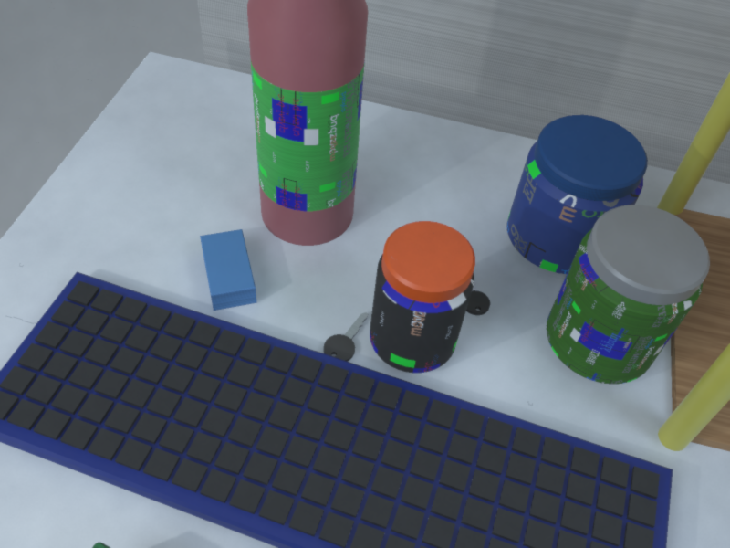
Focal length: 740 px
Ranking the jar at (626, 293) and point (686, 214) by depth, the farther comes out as point (686, 214).
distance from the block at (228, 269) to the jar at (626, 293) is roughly 27.6 cm
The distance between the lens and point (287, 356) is 50.1 cm.
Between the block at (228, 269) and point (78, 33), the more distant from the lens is point (78, 33).
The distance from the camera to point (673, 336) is 54.6 cm.
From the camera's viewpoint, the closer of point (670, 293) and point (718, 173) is point (670, 293).
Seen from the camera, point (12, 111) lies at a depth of 190.1 cm.
